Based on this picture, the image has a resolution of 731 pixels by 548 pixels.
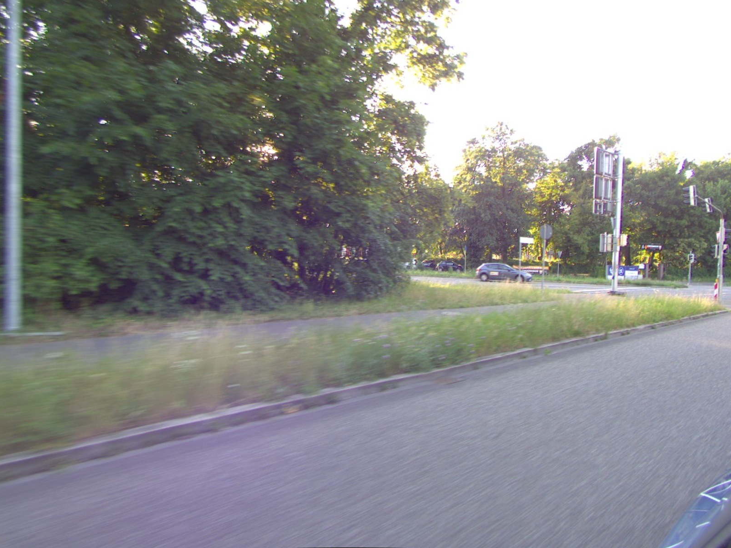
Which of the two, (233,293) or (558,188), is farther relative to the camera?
(558,188)

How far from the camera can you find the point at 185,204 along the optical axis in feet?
30.9

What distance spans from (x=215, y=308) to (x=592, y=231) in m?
50.5

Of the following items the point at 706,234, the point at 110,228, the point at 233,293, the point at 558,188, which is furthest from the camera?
the point at 558,188

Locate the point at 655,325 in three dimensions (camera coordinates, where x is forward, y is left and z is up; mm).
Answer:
(11933, -7446, -1270)

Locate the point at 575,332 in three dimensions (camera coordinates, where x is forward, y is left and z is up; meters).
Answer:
(9.52, -4.33, -1.15)

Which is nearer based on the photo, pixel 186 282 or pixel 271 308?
pixel 186 282

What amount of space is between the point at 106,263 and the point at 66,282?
765 millimetres

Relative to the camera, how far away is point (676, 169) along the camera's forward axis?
181 feet

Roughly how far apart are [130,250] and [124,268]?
401 mm

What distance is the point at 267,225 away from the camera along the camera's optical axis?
11.0 metres

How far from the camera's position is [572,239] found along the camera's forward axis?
170 feet

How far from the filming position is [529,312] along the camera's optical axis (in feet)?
30.4

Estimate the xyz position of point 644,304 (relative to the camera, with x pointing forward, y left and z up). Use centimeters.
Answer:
(1198, -720, -77)

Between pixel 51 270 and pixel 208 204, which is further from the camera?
pixel 208 204

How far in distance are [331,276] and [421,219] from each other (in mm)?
5841

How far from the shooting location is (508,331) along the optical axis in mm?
8056

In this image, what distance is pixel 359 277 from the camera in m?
14.9

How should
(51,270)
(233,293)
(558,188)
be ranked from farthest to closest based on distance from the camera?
1. (558,188)
2. (233,293)
3. (51,270)

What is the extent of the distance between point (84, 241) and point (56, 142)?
1831 mm

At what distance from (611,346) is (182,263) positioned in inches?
347

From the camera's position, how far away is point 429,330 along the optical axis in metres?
6.85

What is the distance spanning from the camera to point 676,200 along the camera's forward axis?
2272 inches
